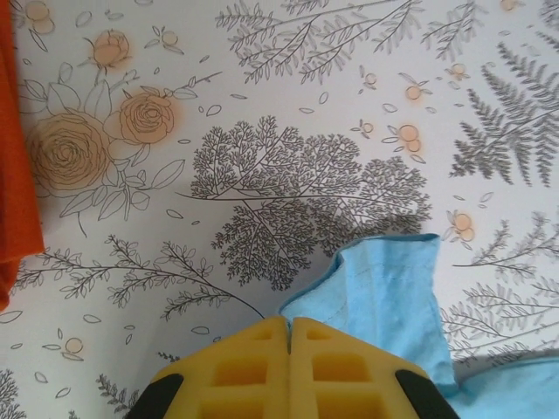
Q: how far between the spot at pixel column 38, row 216 and the spot at pixel column 431, row 325
Give it in millimetres. Just the number.
A: 199
Q: How far is the spot at pixel column 306, row 365 from where the picture was taken? Give it in millimetres. Just the number.
A: 66
Q: For this image, is the spot at pixel column 38, row 216 less than 100 mm away from the camera?
A: no
Q: the depth at the spot at pixel column 325, row 134? Give it in millimetres. Just the number.
A: 185
Q: At what distance from the camera does the spot at pixel column 408, row 236 appear? Give it in millimetres. Just the number.
A: 178
Q: At what distance from the camera does the spot at pixel column 323, row 111 appear? Give it in millimetres. Just the number.
A: 186
Q: Can you tell how far the spot at pixel column 442, row 253 is from the camera? Give it in millimetres. Just the number.
A: 191
Q: I'm wondering how far the spot at pixel column 442, row 253 is from the spot at pixel column 408, row 236. Give it in millimetres. Just the number.
A: 29
